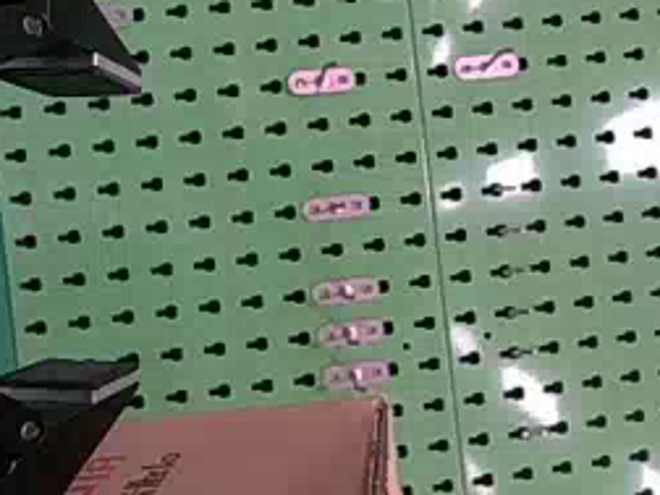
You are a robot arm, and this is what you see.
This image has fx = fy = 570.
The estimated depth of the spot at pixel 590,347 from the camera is 26.3 in.
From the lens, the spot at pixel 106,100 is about 26.3 in away.
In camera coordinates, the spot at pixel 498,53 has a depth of 25.5 in.
